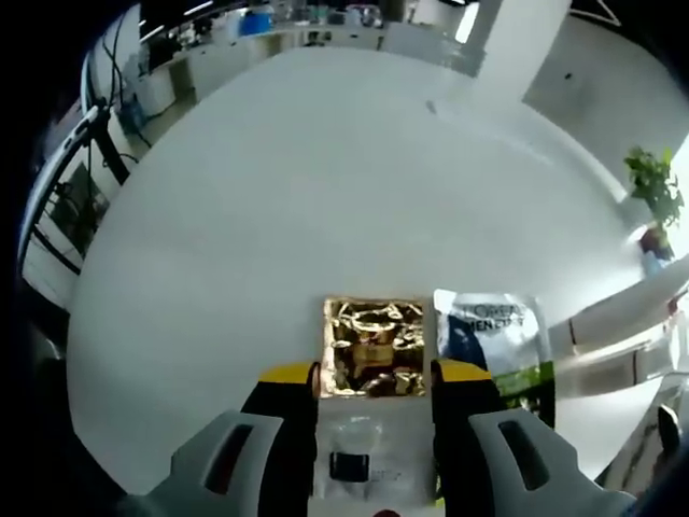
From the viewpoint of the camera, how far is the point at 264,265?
5.74 inches

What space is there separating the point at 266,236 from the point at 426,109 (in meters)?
0.326

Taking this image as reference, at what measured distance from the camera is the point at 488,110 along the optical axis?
38.6 centimetres

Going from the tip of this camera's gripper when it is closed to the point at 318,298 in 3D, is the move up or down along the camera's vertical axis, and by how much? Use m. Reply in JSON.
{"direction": "up", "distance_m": 0.029}

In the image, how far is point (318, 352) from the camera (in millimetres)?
126

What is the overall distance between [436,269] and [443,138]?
20.3cm

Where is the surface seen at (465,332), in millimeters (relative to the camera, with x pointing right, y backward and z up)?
(67, -140, -46)

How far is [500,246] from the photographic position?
18.6cm

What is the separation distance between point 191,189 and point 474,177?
1.000 feet

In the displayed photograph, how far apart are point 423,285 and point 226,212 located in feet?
0.546

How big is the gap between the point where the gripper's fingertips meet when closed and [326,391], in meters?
0.031

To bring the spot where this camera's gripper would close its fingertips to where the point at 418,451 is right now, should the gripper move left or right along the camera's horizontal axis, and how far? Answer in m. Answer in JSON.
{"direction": "right", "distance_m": 0.035}

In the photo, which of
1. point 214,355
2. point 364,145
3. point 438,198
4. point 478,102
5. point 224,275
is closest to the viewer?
point 214,355

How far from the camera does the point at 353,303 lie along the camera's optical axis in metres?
0.143

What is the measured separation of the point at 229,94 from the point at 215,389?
462 millimetres

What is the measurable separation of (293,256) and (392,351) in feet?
0.297

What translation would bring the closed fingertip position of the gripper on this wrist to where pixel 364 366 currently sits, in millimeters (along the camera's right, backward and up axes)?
(1, -2, -10)

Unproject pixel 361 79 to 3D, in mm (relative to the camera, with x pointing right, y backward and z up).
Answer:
(-10, -342, 367)

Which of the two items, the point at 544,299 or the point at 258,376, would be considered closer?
the point at 258,376

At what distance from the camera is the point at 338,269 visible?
0.500 feet

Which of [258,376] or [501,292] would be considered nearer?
[258,376]

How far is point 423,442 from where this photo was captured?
10.7 centimetres

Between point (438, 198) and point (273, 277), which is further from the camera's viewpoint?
point (438, 198)

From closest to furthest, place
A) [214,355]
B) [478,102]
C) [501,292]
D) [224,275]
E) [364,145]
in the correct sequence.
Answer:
[214,355], [224,275], [501,292], [364,145], [478,102]

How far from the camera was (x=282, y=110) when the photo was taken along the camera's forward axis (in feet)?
0.810

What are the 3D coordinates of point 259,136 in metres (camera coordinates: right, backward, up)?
(-0.123, -0.213, 0.148)

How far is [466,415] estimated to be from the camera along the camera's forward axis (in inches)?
2.38
